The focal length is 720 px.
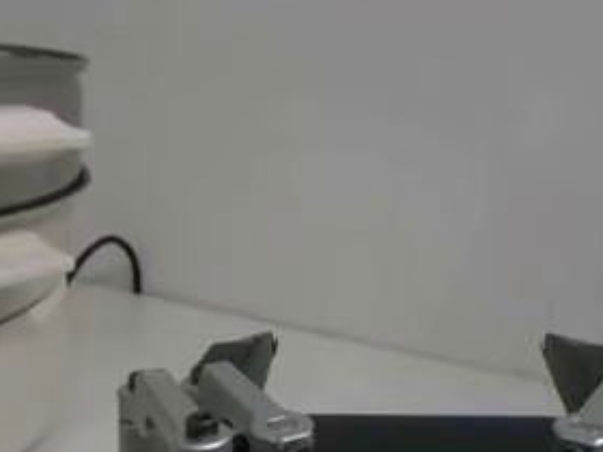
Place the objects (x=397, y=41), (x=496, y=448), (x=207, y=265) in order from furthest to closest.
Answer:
1. (x=207, y=265)
2. (x=397, y=41)
3. (x=496, y=448)

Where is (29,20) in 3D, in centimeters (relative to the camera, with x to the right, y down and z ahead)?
(-25.1, -19.2, 68.3)

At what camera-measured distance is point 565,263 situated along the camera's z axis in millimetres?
529

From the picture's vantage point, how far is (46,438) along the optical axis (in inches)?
17.45

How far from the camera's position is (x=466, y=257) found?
0.56 metres

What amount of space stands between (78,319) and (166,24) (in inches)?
10.23

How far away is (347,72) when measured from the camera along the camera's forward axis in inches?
22.33

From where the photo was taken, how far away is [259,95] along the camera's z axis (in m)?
0.60

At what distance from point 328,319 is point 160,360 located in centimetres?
14.5

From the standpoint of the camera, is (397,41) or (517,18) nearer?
(517,18)

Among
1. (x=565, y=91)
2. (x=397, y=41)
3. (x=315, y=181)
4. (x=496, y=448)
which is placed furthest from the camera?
(x=315, y=181)

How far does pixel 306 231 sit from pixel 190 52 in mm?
184

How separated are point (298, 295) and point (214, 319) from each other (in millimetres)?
76

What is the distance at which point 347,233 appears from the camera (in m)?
0.59

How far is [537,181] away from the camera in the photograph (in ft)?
1.72

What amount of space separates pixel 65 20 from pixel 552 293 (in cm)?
49.0

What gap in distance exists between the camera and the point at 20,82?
13.65 inches

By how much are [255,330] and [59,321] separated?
20.9 cm

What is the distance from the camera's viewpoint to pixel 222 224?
64.1 cm

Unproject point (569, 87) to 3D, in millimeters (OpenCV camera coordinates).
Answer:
(197, -102, 502)

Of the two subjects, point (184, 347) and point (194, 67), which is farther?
point (194, 67)

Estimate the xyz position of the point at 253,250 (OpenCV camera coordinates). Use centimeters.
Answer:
(-4.0, 2.1, 63.4)

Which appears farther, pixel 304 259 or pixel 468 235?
pixel 304 259
